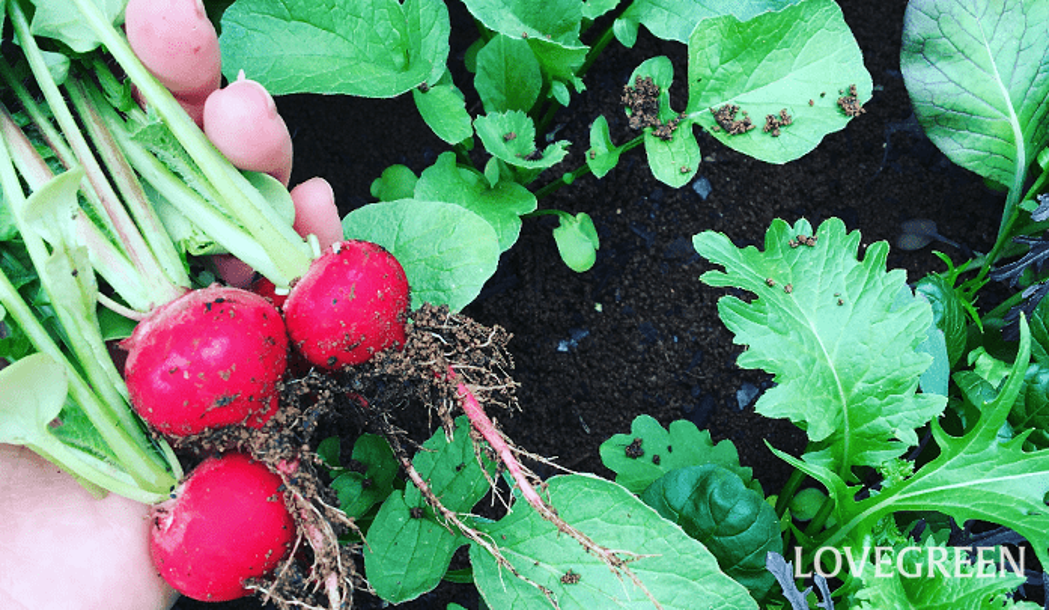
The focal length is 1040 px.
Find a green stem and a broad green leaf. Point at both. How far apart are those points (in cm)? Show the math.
Green stem: pixel (130, 187), depth ≈ 19.2 cm
Broad green leaf: pixel (830, 339), depth ≈ 19.9 cm
Offset across the image ≈ 13.4 cm
Depth offset = 19.9 - 19.2 = 0.7 cm
Straight-line distance = √(offset across the image² + depth offset²) = √(13.4² + 0.7²) = 13.4 cm
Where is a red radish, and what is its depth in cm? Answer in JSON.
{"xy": [206, 362], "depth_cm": 17.7}
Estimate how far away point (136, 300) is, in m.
0.186
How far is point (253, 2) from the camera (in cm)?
21.1
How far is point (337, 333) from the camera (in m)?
0.186
